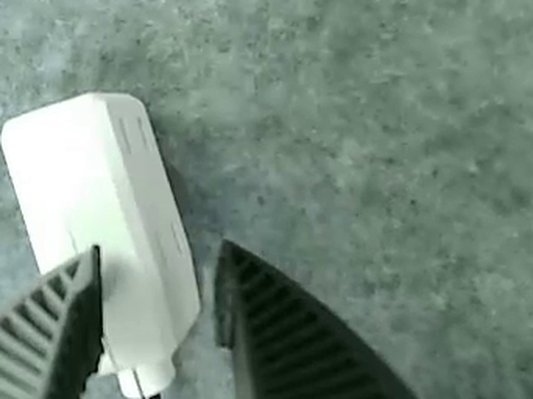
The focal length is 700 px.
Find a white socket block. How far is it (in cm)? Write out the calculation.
Location: (98, 189)
Edges: (65, 100), (157, 394)
Size in pixels = sqrt((157 - 65)^2 + (394 - 100)^2) = 308 px
True size: about 5.9 cm
Distance from the camera = focal length * true size / size in pixels = 700 * 5.9 / 308 = 13.4 cm
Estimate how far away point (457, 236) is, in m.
0.147
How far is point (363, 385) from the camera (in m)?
0.093
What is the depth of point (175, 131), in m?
0.150
